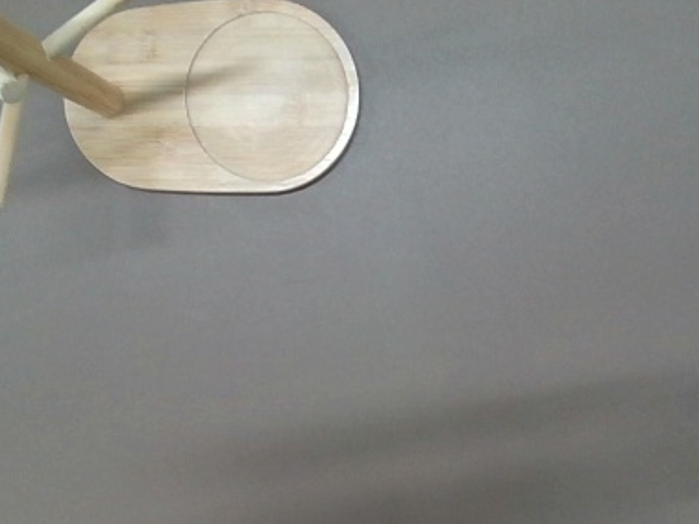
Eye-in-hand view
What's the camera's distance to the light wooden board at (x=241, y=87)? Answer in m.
0.520 m

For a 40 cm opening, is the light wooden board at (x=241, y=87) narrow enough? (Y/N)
Y

